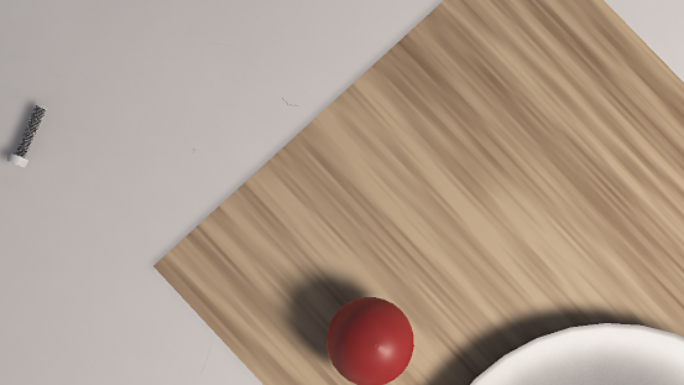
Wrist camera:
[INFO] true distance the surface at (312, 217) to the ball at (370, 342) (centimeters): 7.8
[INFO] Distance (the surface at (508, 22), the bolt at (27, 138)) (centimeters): 26.5
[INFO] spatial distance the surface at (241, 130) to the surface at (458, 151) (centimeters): 11.7
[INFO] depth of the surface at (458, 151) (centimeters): 37.0
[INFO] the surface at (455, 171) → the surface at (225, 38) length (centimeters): 14.4
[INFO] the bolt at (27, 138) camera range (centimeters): 34.2
